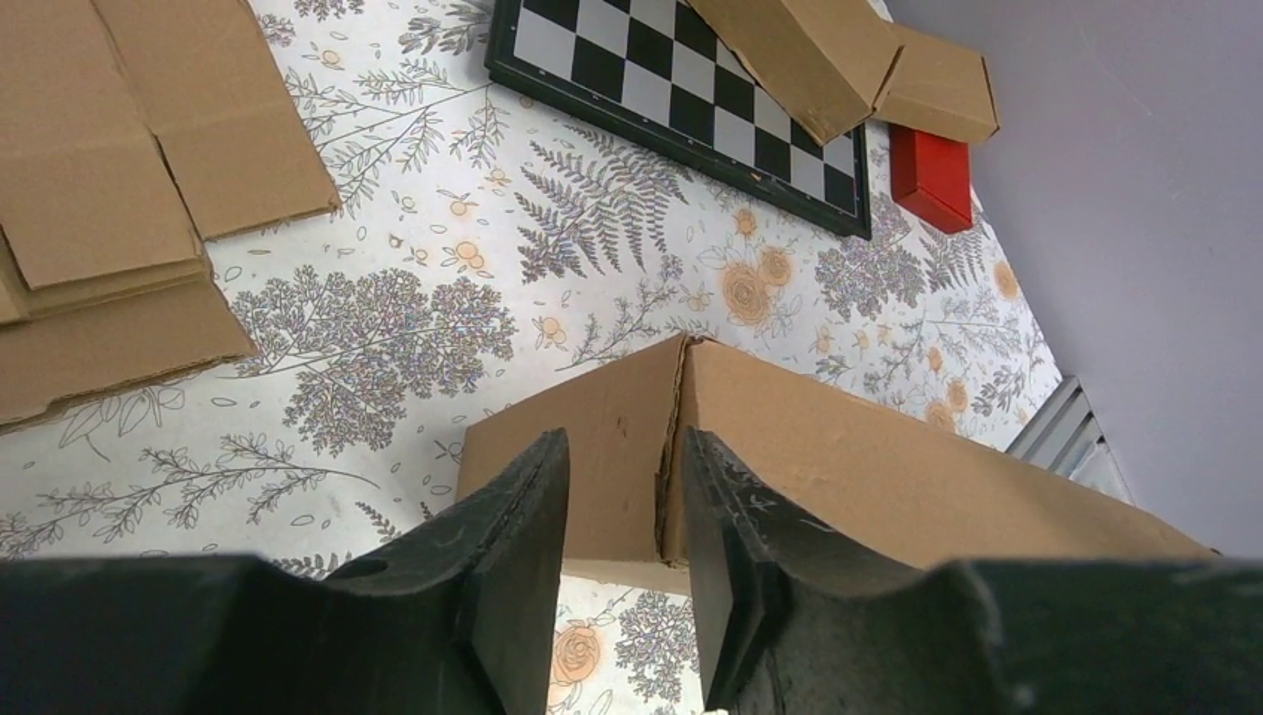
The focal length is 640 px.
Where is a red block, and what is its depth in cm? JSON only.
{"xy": [927, 157], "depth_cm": 56.8}
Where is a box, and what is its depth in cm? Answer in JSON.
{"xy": [931, 498], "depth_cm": 19.3}
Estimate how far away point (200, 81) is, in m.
0.28
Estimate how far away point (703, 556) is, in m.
0.10
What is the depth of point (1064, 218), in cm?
63.0
